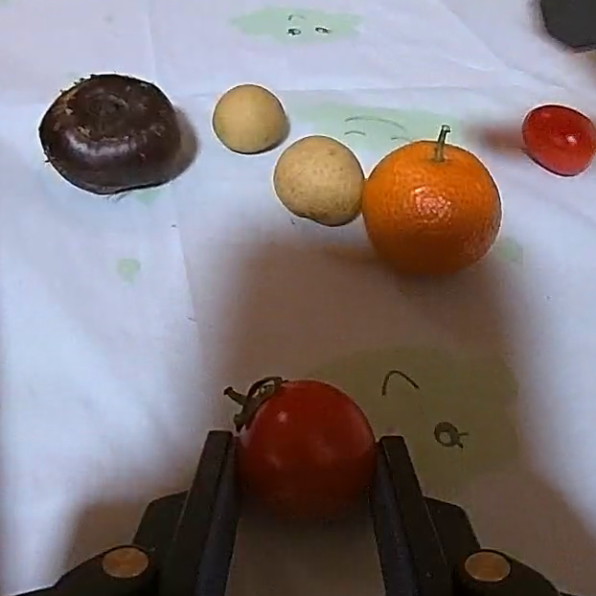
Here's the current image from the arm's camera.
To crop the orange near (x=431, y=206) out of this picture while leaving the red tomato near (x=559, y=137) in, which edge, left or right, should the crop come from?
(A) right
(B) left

B

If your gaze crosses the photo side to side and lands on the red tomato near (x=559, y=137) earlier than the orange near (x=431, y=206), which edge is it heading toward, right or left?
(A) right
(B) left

B

